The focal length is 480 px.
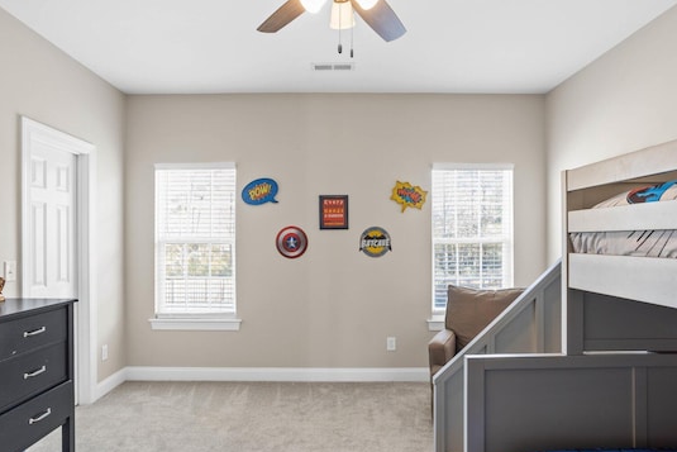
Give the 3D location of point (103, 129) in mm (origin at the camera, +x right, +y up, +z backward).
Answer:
(-1984, 810, -4042)

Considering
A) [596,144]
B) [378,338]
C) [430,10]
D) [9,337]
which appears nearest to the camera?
[9,337]

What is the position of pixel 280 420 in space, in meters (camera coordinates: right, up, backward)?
(-0.42, -1.39, -3.43)

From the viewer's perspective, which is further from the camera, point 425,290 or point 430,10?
point 425,290

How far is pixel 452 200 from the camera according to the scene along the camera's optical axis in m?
4.53

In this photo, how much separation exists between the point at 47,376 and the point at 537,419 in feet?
7.43

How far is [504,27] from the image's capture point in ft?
10.2

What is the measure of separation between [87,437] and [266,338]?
1655 millimetres

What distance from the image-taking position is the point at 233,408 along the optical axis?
12.1 feet

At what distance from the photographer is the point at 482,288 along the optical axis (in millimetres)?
4559

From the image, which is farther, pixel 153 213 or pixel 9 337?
pixel 153 213

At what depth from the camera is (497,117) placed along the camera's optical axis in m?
4.51

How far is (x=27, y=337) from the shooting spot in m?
2.23

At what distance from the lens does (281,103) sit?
14.6 ft

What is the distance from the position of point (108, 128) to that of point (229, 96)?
3.57 ft

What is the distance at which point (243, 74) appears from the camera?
3.93 m

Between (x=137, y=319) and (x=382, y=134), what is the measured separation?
9.36 feet

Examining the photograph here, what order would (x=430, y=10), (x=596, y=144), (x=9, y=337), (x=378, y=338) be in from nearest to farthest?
(x=9, y=337) → (x=430, y=10) → (x=596, y=144) → (x=378, y=338)

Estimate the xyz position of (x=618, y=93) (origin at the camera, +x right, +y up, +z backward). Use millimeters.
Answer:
(1963, 933, -3414)

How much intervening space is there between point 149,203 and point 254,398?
2019 millimetres

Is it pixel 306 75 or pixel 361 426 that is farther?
pixel 306 75

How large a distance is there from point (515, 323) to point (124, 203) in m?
3.67

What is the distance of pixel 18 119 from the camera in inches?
117
